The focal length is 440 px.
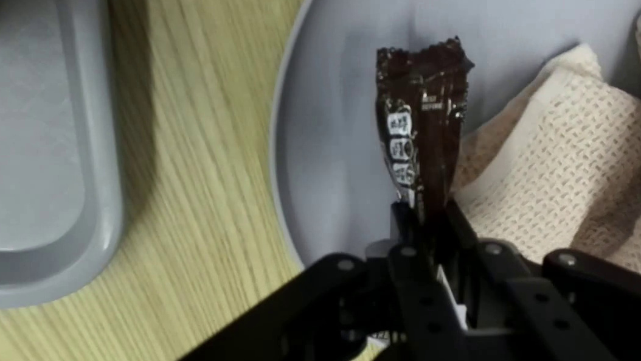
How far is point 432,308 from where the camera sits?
0.298 feet

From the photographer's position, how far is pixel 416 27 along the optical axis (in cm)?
16.9

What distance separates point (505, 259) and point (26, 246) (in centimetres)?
19.9

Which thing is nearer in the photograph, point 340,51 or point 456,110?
point 456,110

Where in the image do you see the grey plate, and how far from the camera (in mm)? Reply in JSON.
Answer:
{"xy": [332, 171], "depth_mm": 191}

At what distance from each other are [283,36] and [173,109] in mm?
53

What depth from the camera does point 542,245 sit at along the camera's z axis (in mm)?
187

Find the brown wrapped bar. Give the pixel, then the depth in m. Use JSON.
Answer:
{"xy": [429, 116], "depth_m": 0.136}

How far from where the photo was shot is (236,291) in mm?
226

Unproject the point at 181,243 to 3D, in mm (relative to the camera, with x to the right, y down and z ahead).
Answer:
(-65, 29, 211)

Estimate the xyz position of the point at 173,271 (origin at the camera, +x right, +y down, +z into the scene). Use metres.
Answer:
(-0.071, 0.044, 0.219)

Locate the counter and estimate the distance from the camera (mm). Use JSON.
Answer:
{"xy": [201, 184], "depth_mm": 198}

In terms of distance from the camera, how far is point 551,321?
0.085 meters

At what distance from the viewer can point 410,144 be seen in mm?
140

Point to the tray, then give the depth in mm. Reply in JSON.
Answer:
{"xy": [13, 153], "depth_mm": 184}

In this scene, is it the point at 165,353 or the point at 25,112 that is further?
the point at 165,353

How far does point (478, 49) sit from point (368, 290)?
0.111 metres

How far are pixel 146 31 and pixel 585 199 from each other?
0.188m

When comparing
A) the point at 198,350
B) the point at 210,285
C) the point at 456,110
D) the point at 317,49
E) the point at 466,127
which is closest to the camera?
the point at 198,350

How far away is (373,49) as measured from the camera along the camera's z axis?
0.561ft

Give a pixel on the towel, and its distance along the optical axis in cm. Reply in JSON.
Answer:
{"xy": [590, 165], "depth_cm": 17.7}

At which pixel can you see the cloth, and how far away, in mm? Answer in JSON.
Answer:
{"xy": [566, 165], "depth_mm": 177}

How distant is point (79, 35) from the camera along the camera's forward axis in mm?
152
